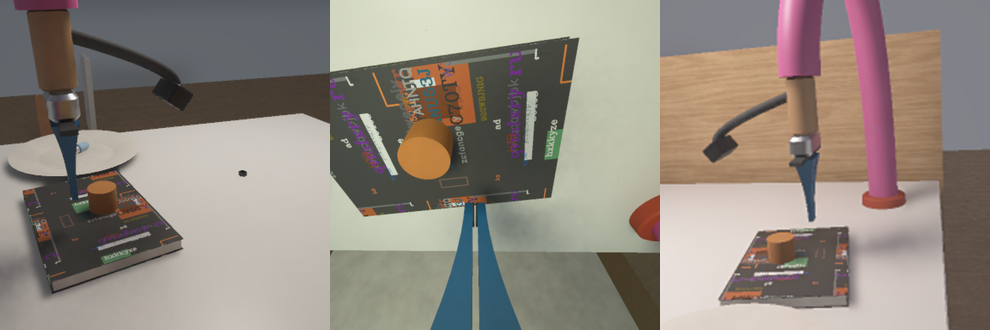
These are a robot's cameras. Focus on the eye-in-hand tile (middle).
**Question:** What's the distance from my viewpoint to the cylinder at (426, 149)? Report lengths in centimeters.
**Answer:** That's 13 cm.

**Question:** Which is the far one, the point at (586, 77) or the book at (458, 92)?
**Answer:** The point at (586, 77).

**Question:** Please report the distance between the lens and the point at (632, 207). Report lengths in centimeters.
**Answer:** 27 cm from the camera.

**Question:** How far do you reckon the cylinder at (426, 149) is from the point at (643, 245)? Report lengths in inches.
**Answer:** Approximately 16 in.

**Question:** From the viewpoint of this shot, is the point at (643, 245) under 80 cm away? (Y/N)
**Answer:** Y

